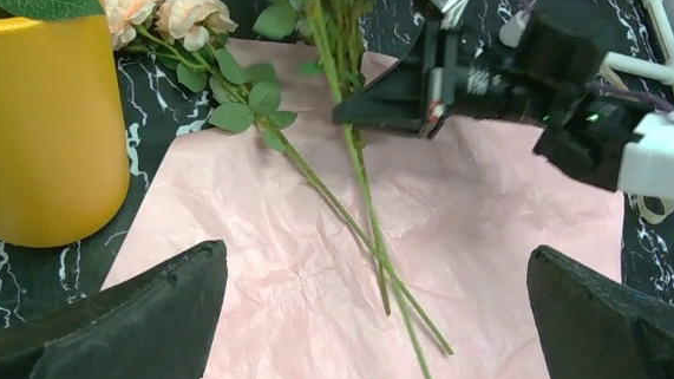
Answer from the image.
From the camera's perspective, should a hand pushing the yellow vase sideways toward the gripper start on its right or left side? Left.
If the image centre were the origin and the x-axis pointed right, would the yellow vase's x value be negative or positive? Negative.
